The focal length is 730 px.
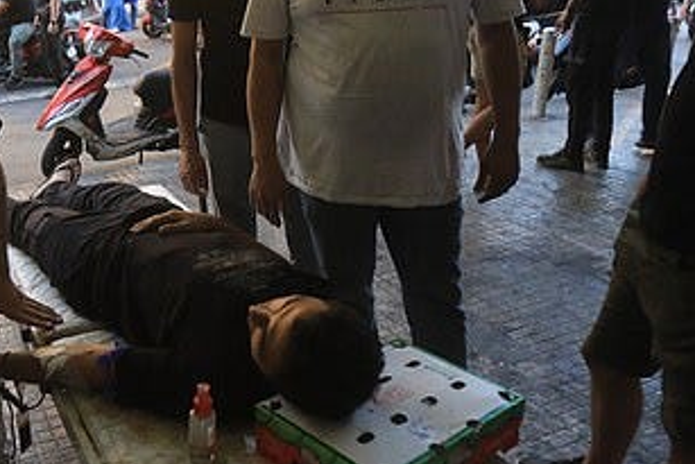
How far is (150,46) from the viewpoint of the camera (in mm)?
10502

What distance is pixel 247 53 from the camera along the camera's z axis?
2.58 m

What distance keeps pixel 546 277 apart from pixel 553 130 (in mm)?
2675

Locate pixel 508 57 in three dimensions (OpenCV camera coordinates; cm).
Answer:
(46, -50, 214)

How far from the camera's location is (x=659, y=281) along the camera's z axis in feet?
5.26

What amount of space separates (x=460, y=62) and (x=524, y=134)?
12.6 feet

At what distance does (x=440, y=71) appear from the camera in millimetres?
1998

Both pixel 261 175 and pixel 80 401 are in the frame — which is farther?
pixel 261 175

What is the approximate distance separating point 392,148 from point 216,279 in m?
0.61

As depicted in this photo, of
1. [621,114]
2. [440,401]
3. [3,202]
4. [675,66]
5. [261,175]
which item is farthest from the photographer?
[675,66]

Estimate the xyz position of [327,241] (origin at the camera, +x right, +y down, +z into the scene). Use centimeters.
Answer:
(-7, 3, 221)

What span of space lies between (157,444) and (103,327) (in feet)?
2.20

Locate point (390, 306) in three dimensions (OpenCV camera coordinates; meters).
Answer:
(0.18, 0.34, 3.33)

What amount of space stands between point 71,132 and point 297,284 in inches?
141

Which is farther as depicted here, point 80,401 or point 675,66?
point 675,66

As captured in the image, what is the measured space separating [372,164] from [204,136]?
40.5 inches

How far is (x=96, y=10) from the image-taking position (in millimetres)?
11104

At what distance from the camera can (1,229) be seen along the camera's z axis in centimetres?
189

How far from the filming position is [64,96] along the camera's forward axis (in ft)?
16.2

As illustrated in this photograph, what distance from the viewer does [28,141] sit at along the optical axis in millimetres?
5836

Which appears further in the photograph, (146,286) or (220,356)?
(146,286)

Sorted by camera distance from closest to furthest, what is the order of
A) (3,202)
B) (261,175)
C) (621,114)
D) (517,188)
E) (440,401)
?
(440,401), (3,202), (261,175), (517,188), (621,114)

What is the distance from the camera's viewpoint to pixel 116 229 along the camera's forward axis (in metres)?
2.26
